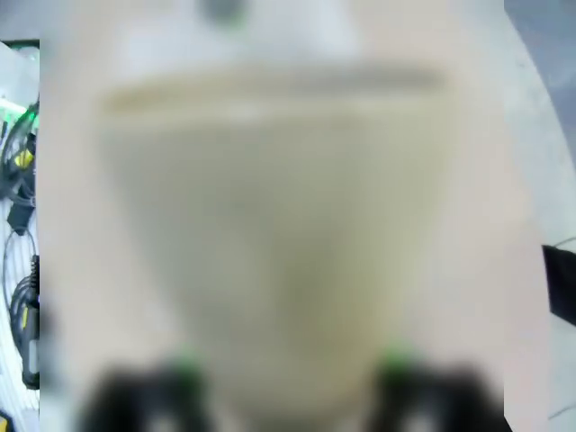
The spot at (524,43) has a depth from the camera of 1146 millimetres.
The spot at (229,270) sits 312 millimetres from the camera.
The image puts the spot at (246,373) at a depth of 303 millimetres.
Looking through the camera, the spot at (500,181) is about 297 millimetres away.
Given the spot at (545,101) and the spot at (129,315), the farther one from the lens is the spot at (545,101).
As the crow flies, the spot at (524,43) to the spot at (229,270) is 1781 millimetres.
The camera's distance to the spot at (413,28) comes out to 319 millimetres.
